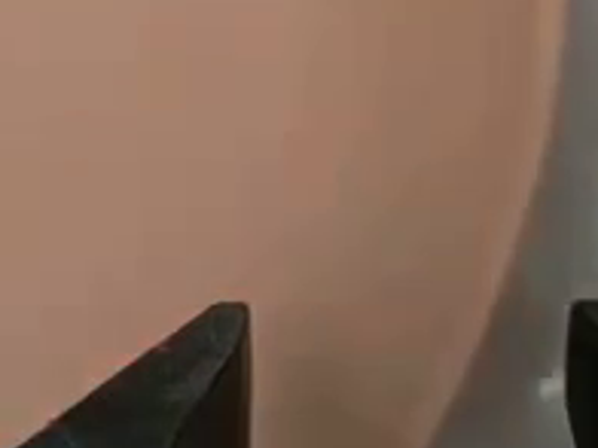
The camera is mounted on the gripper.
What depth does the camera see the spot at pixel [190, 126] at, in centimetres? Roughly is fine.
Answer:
About 14 centimetres.
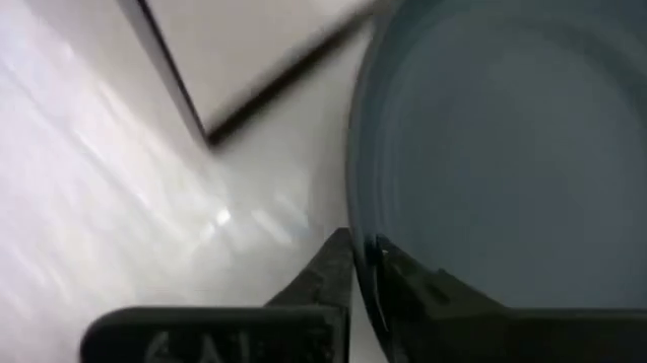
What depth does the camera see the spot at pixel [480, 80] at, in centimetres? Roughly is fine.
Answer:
About 14 centimetres.
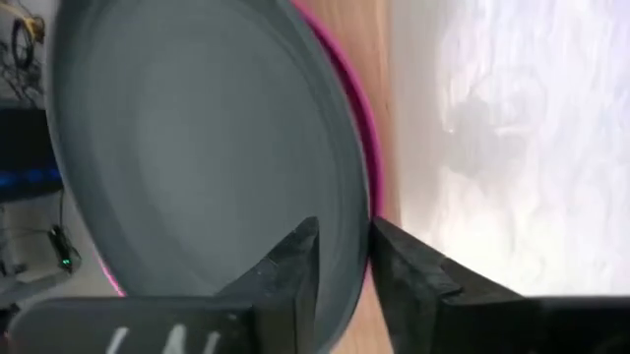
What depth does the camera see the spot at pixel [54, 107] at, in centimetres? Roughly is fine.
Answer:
About 18 centimetres.
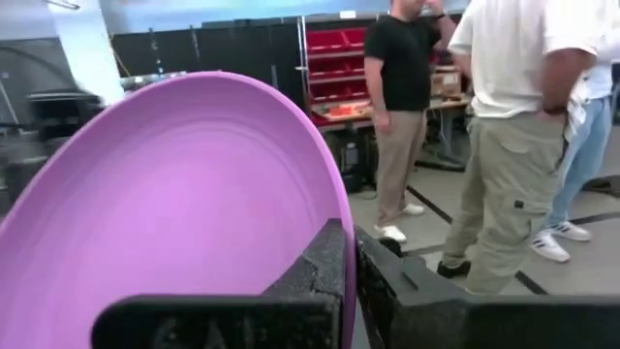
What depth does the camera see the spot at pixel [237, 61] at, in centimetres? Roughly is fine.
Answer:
About 344 centimetres.
